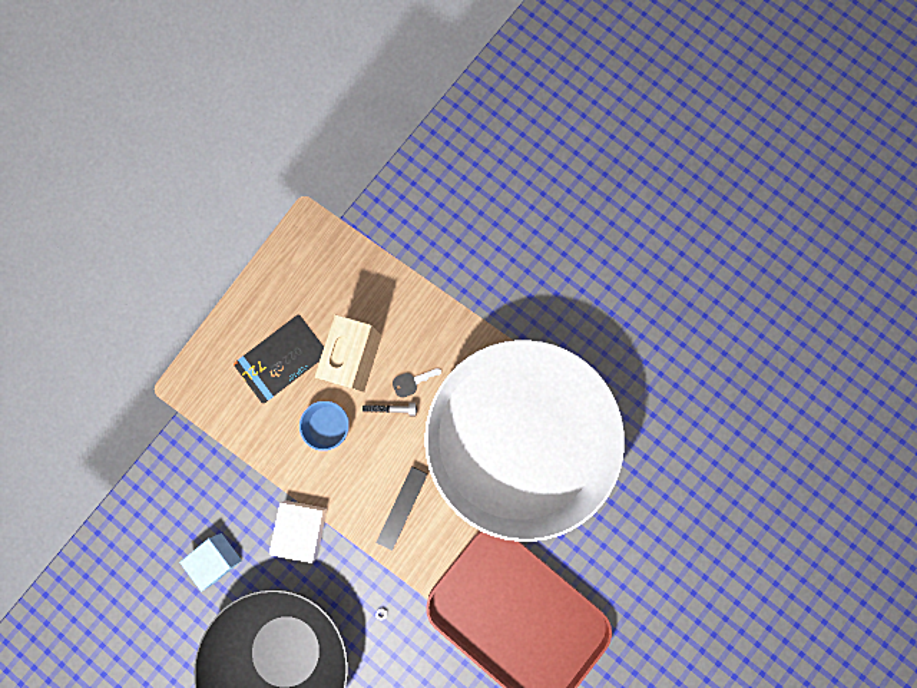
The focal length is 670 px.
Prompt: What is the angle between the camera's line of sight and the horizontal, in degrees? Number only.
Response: 83

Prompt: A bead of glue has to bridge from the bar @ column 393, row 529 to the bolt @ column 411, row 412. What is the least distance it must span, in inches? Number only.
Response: 2

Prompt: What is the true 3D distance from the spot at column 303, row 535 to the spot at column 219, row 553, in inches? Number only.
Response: 3

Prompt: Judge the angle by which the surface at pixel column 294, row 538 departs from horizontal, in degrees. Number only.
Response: 0

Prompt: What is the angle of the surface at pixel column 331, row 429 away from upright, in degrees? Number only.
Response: 90

